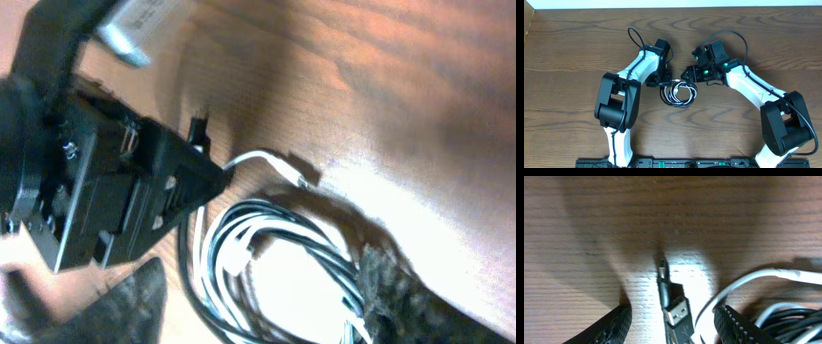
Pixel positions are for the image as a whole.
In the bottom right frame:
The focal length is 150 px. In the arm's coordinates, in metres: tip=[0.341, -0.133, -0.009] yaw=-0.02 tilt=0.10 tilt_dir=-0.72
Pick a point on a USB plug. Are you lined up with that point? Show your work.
USB plug: pixel (678, 310)
Where the gripper would land: (672, 313)
Error right in the image ≈ 0.004 m
Error up in the image ≈ 0.008 m
Image right, in the arm's axes = (cos(yaw), sin(yaw)) = (cos(-0.02), sin(-0.02)) = (1.000, -0.020)
Image up, in the arm's axes = (-sin(yaw), cos(yaw)) = (0.020, 1.000)
Move = error right × image right + error up × image up = 0.004 × (1.000, -0.020) + 0.008 × (0.020, 1.000) = (0.004, 0.008) m
Goal = tip + move = (0.341, -0.133) + (0.004, 0.008) = (0.345, -0.125) m
Distance to move = √(0.004² + 0.008²) = 0.009 m
Lined up (within 0.02 m)? 0.009 < 0.02, so yes
